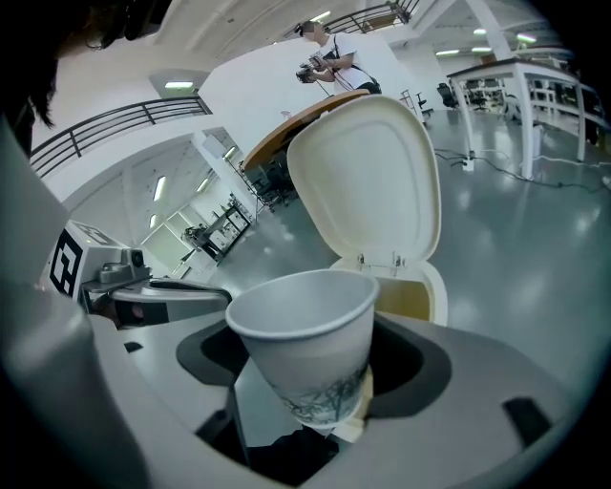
<question>I'd like the distance from the camera to the spot at [294, 214]. Report lengths in meters. Leave out the unit.</question>
<answer>1.86</answer>
<question>Estimate how far the trash bin near [433, 287] lies from the spot at [294, 214] in the physical scene. Report lengths in meters. Leave out the unit.</question>
<answer>1.79</answer>
<question>Give me the depth of the trash bin near [433, 287]. Report lengths in meters. Leave out the unit.</question>
<answer>0.16</answer>
<question>Is the spot at [419, 297] in front of the spot at [220, 174], as seen from the camera? (Y/N)</question>
<answer>Y</answer>
